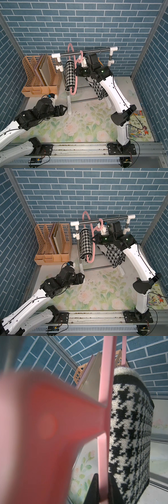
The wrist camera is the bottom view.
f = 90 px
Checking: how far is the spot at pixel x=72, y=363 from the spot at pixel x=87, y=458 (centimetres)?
About 57.9 centimetres apart.
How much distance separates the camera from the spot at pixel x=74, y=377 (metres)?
About 0.646 metres from the camera.
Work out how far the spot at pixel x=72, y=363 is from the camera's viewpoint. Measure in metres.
Its depth is about 0.623 metres.
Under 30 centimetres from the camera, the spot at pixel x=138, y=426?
Yes
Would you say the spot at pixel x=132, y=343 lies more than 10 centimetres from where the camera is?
Yes
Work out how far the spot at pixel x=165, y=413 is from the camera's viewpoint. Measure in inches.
Maybe 15.6 inches.
